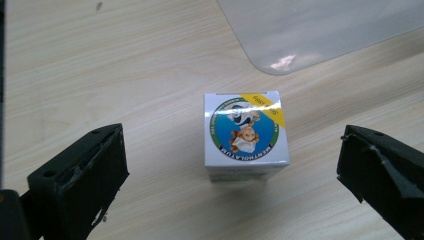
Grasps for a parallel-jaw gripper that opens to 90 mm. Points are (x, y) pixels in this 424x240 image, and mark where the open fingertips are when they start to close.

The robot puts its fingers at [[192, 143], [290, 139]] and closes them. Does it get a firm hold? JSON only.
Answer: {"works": true}

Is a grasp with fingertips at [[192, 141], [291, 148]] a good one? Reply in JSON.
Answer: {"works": true}

